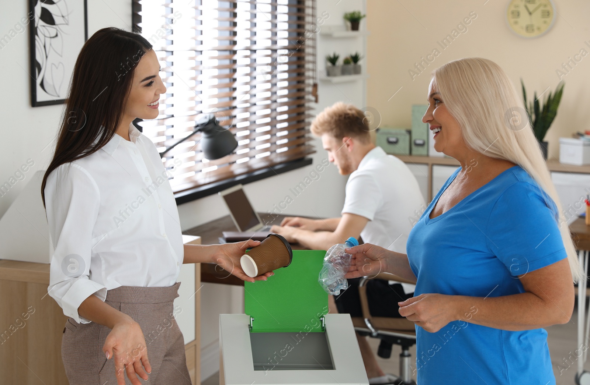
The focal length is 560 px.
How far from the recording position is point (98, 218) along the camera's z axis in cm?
125

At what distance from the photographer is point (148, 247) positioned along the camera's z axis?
4.36 ft

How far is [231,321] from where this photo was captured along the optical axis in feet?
4.41

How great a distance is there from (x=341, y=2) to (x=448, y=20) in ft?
3.06

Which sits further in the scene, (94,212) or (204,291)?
(204,291)

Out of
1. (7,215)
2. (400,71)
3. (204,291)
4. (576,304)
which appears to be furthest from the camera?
(400,71)

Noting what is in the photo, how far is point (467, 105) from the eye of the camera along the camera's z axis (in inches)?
50.3

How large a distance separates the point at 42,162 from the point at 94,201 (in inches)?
39.2

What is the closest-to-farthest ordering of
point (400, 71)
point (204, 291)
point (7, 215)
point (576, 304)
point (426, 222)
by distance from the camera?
point (426, 222) → point (7, 215) → point (204, 291) → point (576, 304) → point (400, 71)

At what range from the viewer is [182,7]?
2.76m

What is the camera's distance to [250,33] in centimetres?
338

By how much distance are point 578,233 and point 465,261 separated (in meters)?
1.93

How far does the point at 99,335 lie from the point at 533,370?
3.26 feet

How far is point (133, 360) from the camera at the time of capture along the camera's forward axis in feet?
3.60

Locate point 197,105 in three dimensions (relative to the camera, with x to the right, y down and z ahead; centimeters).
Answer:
(-50, -45, 290)

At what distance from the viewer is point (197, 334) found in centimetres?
223

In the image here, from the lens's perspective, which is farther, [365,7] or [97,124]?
[365,7]

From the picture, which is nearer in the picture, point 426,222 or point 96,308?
point 96,308

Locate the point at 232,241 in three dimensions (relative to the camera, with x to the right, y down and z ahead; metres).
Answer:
(-0.28, 0.22, 2.53)

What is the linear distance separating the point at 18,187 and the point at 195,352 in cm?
91

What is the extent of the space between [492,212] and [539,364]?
37 cm

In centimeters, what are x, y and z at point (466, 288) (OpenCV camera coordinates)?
(39, 22, 128)

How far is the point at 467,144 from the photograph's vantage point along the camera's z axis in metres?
1.32
